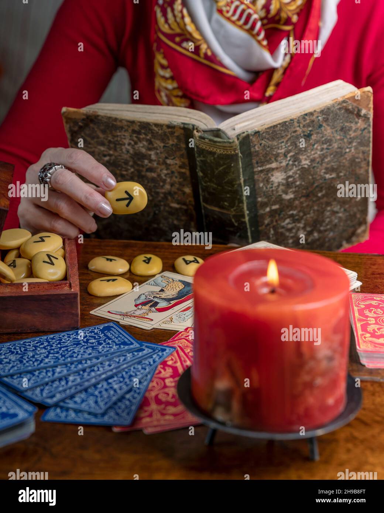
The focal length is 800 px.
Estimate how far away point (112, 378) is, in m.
0.558
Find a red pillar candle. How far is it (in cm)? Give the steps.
Location: (270, 340)
Opposite edges: (265, 249), (276, 431)
Span in pixels = sqrt((276 - 265)^2 + (431 - 249)^2) = 182 px
Actual span ≈ 10.6 cm
Depth = focal length * actual span / span in pixels = 800 * 10.6 / 182 = 46.6 cm
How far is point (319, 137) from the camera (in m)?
0.881
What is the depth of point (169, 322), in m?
0.654
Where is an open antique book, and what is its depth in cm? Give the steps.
Location: (239, 168)
Opposite edges: (69, 142), (367, 173)
Span in pixels = sqrt((367 - 69)^2 + (173 - 142)^2) = 300 px
Actual span ≈ 34.5 cm
Depth = focal length * actual span / span in pixels = 800 * 34.5 / 300 = 92.0 cm
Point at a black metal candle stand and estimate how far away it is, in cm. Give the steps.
Location: (265, 435)
Opposite edges: (185, 406), (349, 421)
Span in pixels = sqrt((349 - 185)^2 + (421 - 406)^2) = 165 px
Actual span ≈ 10.0 cm
Depth = focal length * actual span / span in pixels = 800 * 10.0 / 165 = 48.5 cm
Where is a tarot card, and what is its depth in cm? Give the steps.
Location: (86, 376)
Opposite edges: (26, 398), (156, 348)
Span in pixels = sqrt((156 - 26)^2 + (398 - 348)^2) = 139 px
Actual span ≈ 9.7 cm
Depth = focal length * actual span / span in pixels = 800 * 9.7 / 139 = 55.8 cm
